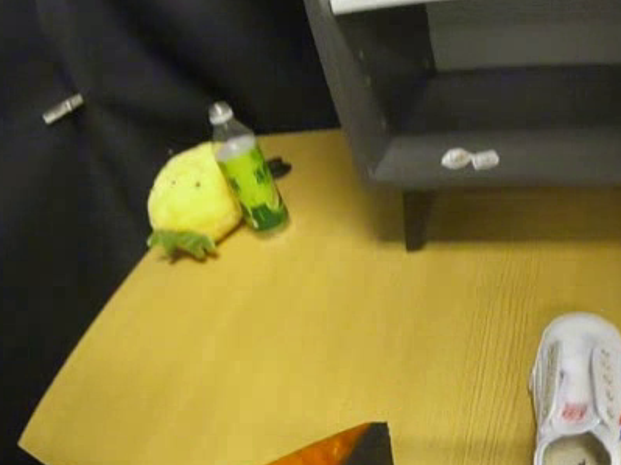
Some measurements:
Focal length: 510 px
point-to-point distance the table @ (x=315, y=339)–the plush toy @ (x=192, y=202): 276 millimetres
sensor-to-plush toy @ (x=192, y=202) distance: 667 millimetres
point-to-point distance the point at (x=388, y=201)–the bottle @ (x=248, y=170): 188 millimetres
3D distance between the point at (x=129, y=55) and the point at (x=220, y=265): 534 millimetres
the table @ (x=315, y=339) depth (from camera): 514 millimetres
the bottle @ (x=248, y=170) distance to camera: 630 millimetres
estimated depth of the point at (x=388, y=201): 662 millimetres
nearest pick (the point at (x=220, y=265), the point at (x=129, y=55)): The point at (x=220, y=265)
